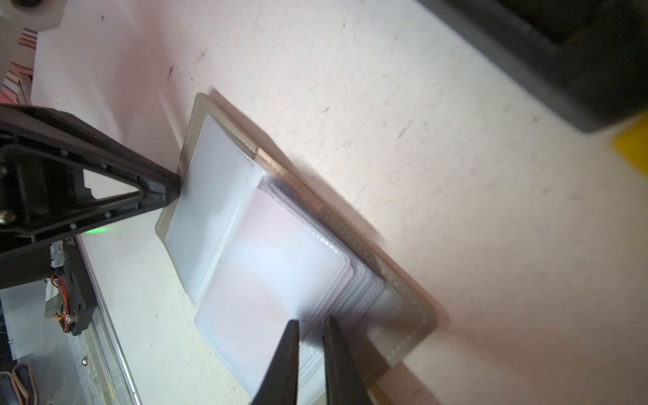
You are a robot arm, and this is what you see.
Question: What's the depth of point (x=192, y=160) in this frame? Round it.
Answer: It's about 14 cm away.

Question: What's the depth of point (x=228, y=68) in this frame? Round it.
Answer: It's about 12 cm away.

Question: What's the depth of point (x=190, y=335) in this frame? Round it.
Answer: It's about 16 cm away.

Question: What's the depth of point (x=258, y=46) in this frame? Round it.
Answer: It's about 11 cm away.

